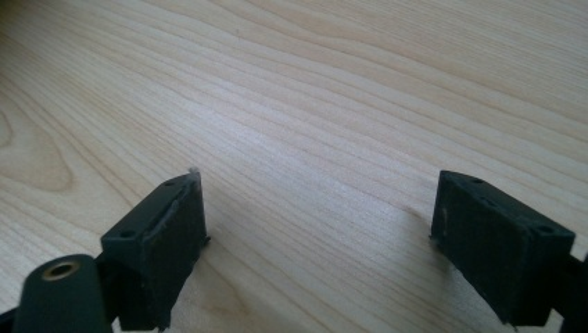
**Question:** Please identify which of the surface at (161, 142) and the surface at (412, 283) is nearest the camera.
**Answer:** The closer one is the surface at (412, 283).

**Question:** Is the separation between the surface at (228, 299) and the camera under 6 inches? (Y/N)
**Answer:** Y.

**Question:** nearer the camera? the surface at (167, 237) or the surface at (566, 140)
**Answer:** That would be the surface at (167, 237).

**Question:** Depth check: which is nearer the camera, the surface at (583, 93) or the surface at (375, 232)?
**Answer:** Pretty sure it's the surface at (375, 232).

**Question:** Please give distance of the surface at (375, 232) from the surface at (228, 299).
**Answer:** Somewhere around 2.1 inches.

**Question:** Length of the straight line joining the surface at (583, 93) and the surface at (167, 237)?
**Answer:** Around 7.2 inches, point to point.

